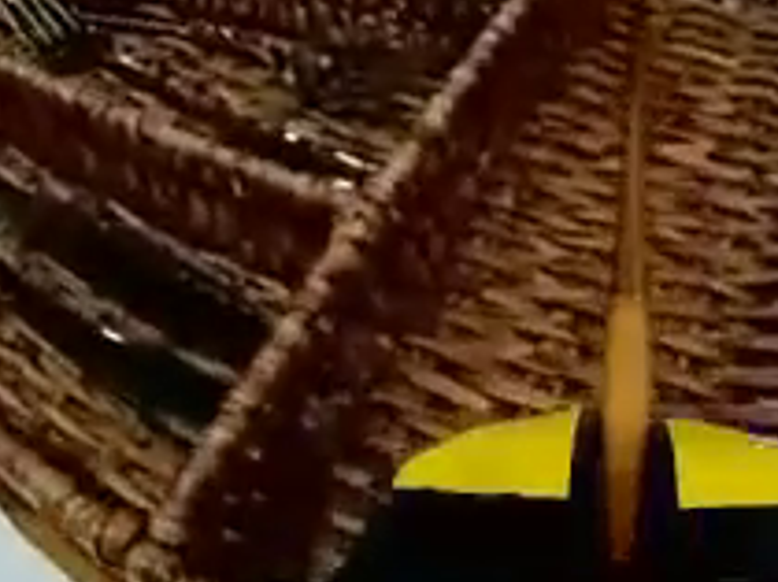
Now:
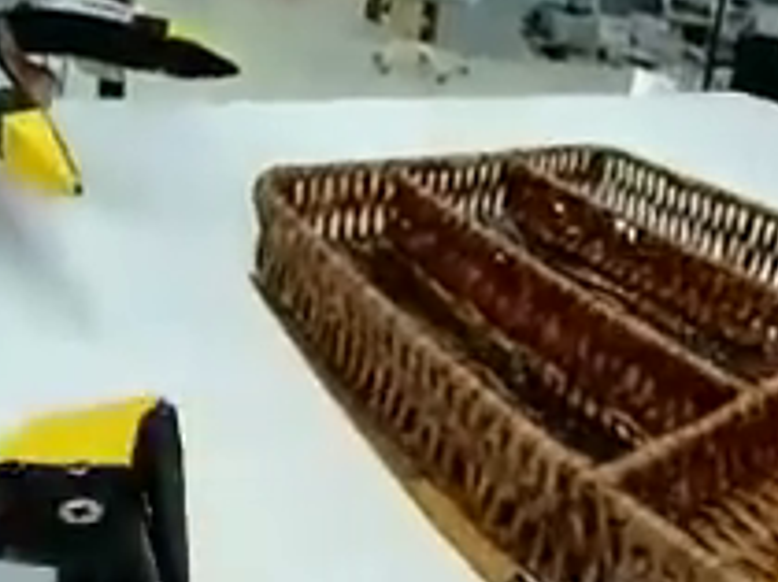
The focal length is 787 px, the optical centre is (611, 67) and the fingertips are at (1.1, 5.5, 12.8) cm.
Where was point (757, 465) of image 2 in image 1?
[420, 279]
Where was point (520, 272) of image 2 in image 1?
[28, 97]
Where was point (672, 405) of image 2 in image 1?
[267, 235]
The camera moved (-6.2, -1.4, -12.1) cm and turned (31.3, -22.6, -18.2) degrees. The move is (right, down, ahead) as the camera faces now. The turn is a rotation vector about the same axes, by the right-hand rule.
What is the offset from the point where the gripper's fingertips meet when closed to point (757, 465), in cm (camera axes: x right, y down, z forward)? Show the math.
In image 1: (420, 279)
Lens distortion: too large to triangulate
Depth: about 25.7 cm
Right of the camera: about 5.3 cm
Down from the camera: about 14.5 cm
Offset = (right, down, depth) - fingertips = (5.3, 14.5, 25.7) - (1.1, 5.5, 12.8) = (4.2, 9.0, 12.9) cm
Between the fingers? no
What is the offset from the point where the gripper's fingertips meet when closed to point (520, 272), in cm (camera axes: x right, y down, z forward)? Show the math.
In image 1: (28, 97)
Lens distortion: too large to triangulate
Depth: about 33.5 cm
Right of the camera: about -4.0 cm
Down from the camera: about 9.0 cm
Offset = (right, down, depth) - fingertips = (-4.0, 9.0, 33.5) - (1.1, 5.5, 12.8) = (-5.1, 3.5, 20.7) cm
Between the fingers? no
